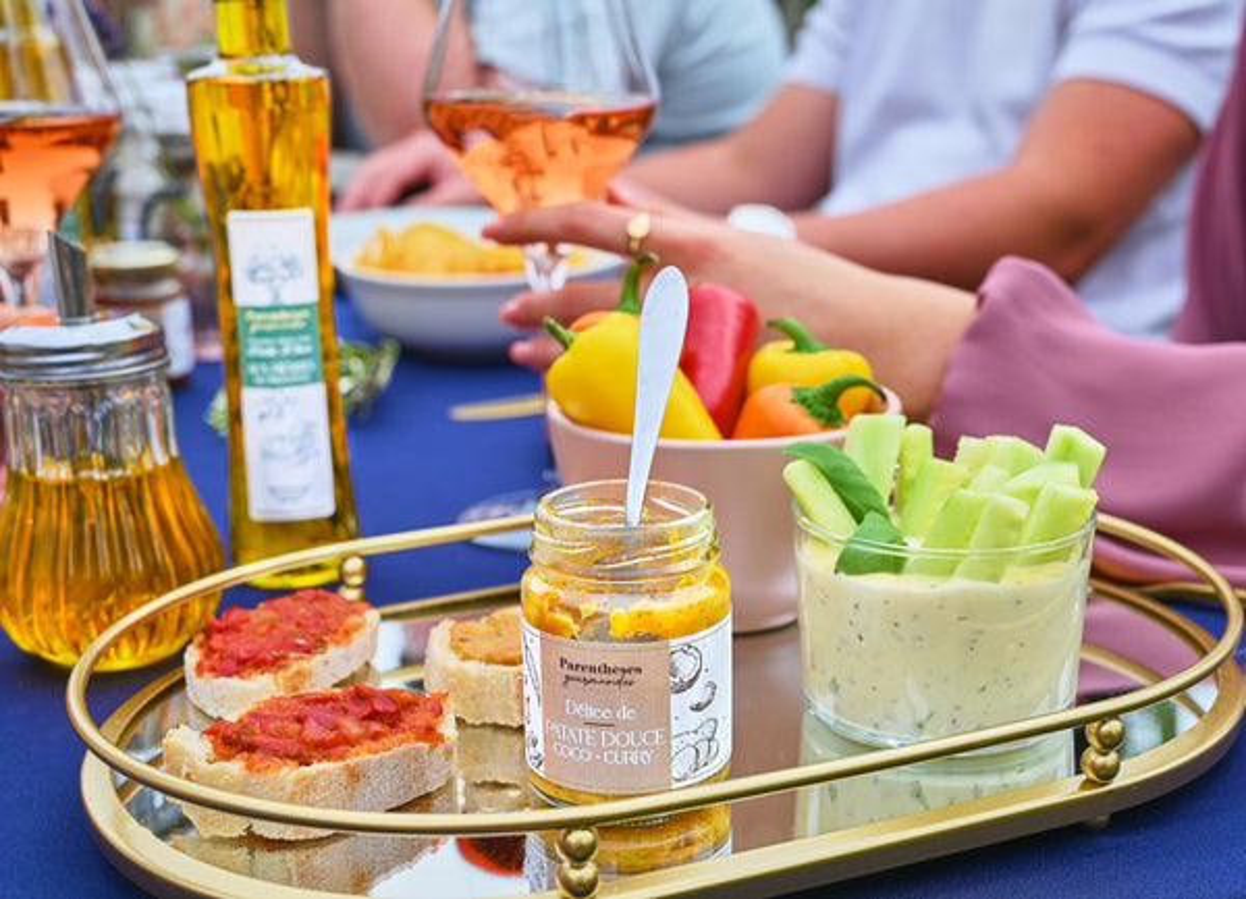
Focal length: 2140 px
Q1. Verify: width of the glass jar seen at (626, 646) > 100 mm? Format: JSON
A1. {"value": false}

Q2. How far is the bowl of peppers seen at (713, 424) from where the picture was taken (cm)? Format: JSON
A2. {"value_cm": 77.2}

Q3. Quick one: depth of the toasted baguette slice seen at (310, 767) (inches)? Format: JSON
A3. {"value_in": 24.8}

